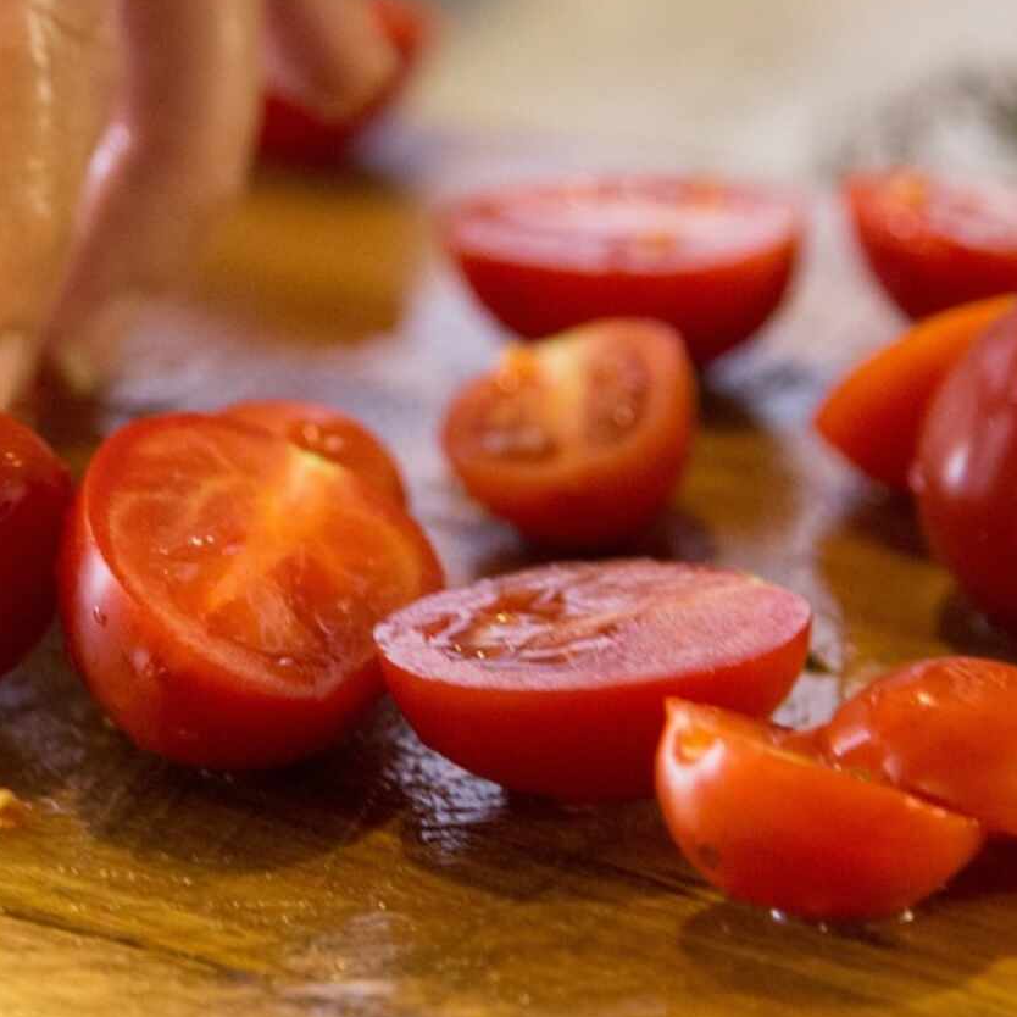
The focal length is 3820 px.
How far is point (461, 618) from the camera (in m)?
0.338
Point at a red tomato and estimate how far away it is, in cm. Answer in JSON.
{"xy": [585, 665], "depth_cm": 32.7}
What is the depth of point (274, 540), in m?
0.341
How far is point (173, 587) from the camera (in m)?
0.332
